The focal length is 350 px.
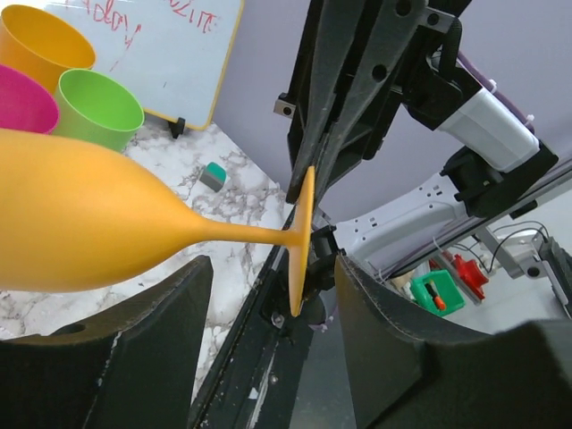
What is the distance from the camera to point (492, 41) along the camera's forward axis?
24.68 inches

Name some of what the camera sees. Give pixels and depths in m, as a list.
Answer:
- small teal eraser (213,176): 0.660 m

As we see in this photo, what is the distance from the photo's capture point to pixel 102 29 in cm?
54.3

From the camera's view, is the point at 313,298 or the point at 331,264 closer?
the point at 331,264

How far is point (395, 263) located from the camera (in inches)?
35.93

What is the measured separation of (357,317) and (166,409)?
0.057 meters

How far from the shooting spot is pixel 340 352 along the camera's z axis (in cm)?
66.2

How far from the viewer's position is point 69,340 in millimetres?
63

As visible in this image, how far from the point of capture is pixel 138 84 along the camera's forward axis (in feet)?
1.969

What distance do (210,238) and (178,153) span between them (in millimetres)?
532

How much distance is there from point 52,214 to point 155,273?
357 mm

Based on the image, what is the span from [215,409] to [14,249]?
0.364 m

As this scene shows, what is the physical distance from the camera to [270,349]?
1.796 feet

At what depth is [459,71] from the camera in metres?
0.302

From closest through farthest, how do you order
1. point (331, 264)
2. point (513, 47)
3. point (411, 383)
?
point (411, 383) → point (331, 264) → point (513, 47)

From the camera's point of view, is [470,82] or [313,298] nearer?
[470,82]

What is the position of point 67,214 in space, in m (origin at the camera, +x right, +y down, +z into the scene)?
(-0.093, -0.002, 0.146)

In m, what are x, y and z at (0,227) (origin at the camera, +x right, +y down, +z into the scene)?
(-0.119, 0.004, 0.143)
